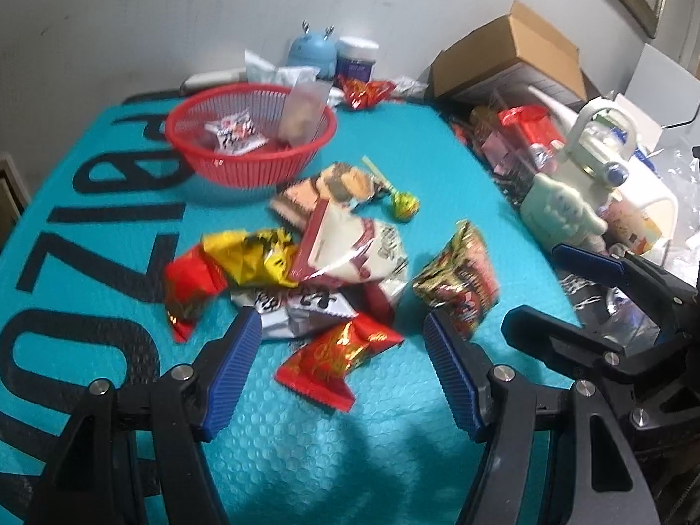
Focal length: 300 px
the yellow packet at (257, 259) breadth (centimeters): 3
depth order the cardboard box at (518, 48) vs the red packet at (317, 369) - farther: cardboard box
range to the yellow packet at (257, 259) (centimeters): 18
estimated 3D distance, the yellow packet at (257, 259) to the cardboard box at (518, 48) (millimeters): 461
